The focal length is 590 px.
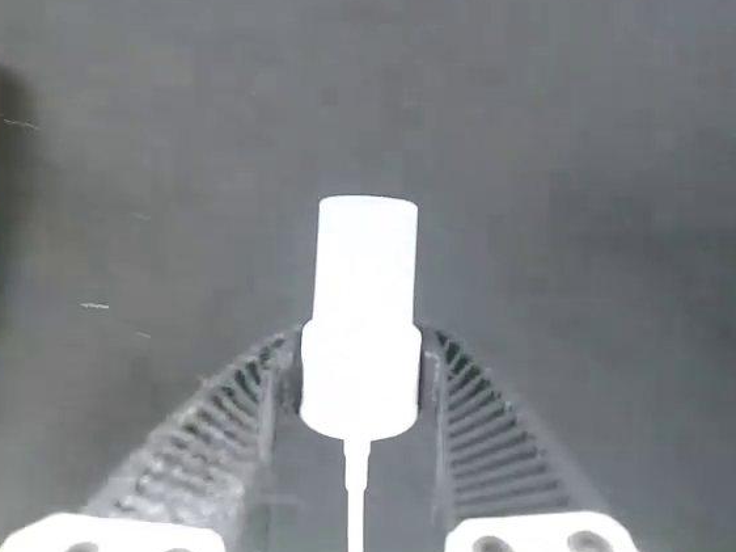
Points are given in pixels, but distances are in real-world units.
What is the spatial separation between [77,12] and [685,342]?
1.002 feet

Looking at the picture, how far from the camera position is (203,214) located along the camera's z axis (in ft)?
0.864

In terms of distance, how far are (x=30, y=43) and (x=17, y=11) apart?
0.061 ft

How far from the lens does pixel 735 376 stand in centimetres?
23.7

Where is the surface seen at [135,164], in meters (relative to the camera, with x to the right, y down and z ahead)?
(-0.105, -0.050, 0.268)

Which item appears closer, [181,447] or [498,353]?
[181,447]

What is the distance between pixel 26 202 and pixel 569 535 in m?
0.274

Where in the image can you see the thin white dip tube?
(354,512)

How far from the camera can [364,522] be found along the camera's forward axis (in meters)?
0.249

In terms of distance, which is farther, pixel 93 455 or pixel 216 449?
pixel 93 455

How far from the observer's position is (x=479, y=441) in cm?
9.5

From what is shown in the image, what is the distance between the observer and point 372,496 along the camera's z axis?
24.9 cm

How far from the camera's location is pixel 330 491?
25.0 centimetres

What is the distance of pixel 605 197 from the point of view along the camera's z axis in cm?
24.8

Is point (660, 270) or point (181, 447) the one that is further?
point (660, 270)

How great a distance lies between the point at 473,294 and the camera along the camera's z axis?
0.818 ft

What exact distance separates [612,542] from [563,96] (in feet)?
0.706

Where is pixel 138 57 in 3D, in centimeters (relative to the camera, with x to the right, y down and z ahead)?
(-10.5, -10.0, 27.3)
